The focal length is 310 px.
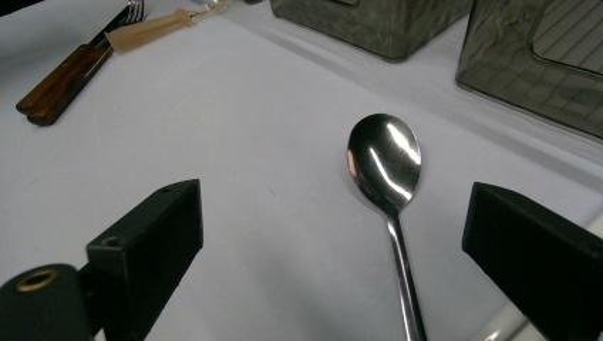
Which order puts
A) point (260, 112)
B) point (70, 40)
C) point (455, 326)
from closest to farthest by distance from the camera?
point (455, 326)
point (260, 112)
point (70, 40)

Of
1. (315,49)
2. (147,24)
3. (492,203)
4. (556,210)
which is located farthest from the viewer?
(147,24)

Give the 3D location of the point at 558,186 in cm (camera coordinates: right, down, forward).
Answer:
(11.6, 0.7, 13.9)

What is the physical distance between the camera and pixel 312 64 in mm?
231

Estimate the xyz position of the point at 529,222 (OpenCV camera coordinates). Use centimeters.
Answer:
(5.1, 1.2, 6.8)

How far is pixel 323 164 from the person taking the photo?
0.551 ft

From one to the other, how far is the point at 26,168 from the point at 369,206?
0.228 meters

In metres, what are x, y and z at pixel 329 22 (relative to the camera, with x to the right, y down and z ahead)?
(0.022, -0.115, 0.238)

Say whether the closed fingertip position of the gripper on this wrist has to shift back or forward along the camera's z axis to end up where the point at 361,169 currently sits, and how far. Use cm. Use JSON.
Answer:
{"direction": "forward", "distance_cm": 3.7}

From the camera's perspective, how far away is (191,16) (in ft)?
1.022

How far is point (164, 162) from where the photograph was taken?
189mm

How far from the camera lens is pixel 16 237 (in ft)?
0.560

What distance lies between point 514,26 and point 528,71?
0.024m

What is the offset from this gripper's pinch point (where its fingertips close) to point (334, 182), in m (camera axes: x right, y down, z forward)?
(0.008, 0.000, 0.046)

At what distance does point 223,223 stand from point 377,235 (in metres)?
0.074

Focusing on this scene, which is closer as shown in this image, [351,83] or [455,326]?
[455,326]

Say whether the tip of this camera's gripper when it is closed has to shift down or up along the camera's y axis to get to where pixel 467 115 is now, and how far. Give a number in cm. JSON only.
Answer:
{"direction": "up", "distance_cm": 3.8}

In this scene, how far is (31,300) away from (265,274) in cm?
9.2

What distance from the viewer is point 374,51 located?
8.68 inches

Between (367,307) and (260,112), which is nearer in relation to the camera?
(367,307)

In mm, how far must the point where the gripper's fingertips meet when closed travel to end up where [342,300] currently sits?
47

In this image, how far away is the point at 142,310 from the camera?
0.062m

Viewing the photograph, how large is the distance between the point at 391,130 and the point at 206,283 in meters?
0.113

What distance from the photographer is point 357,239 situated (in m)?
0.137

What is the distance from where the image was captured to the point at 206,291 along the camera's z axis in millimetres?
133

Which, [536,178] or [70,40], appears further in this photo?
[70,40]

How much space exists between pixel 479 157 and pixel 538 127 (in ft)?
0.127
